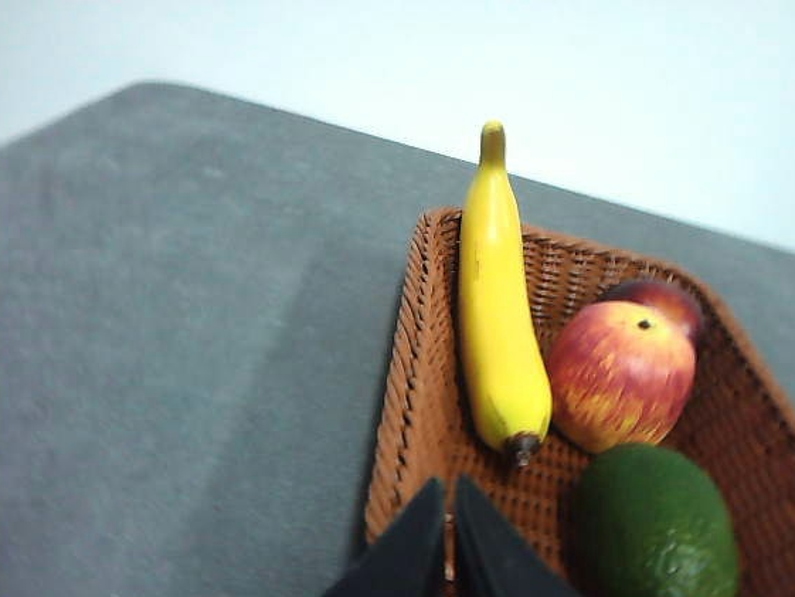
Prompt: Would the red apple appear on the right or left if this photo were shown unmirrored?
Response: right

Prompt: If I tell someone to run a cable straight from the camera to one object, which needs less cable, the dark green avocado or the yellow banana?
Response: the dark green avocado

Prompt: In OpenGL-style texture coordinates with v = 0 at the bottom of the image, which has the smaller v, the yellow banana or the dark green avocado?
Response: the dark green avocado

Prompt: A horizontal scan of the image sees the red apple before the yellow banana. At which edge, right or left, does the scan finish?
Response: left

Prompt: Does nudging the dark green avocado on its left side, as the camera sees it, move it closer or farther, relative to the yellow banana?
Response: farther

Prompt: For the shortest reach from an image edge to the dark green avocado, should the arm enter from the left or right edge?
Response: right

